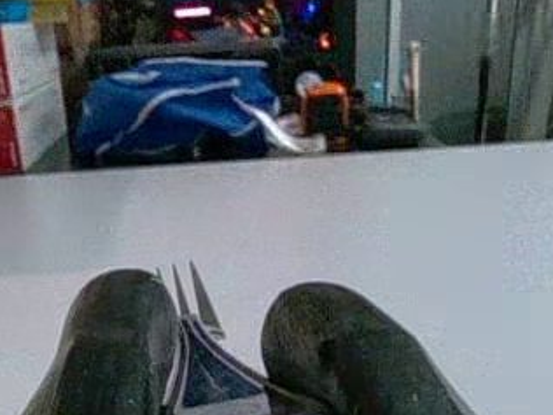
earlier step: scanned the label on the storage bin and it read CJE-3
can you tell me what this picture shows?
two dark gripper fingers over a plain white surface with pointed metal fork tines between them, and a blue fabric bag-like item among clutter in the background.

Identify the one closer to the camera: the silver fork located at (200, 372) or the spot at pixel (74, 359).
I'd say the spot at pixel (74, 359).

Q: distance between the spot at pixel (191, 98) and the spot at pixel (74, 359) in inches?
About 37.1 inches, straight-line.

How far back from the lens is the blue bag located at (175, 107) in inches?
About 38.6 inches from the camera.

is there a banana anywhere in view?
no, there isn't

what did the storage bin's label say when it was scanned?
CJE-3

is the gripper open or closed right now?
it's open

